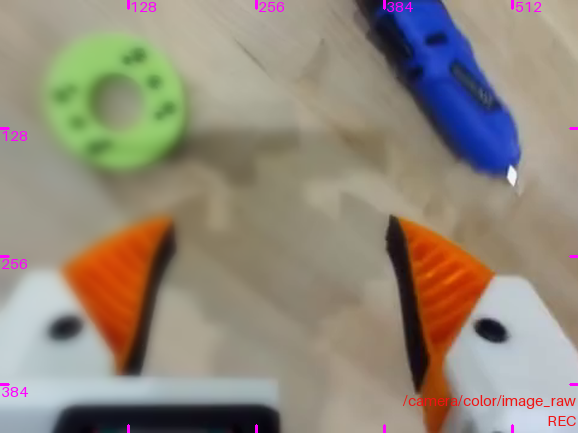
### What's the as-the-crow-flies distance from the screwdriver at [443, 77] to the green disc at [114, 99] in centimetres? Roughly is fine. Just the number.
23

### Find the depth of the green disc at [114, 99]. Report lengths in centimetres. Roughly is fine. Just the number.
30

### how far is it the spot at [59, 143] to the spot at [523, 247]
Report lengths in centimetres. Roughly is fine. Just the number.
38

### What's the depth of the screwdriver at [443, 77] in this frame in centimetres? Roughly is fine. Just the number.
31

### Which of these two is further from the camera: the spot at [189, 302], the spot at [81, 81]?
spot at [189, 302]

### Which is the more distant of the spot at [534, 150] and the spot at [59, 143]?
spot at [534, 150]

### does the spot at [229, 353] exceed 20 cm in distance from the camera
yes

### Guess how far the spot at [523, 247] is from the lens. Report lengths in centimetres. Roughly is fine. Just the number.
39

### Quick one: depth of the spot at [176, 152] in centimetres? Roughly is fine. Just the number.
32

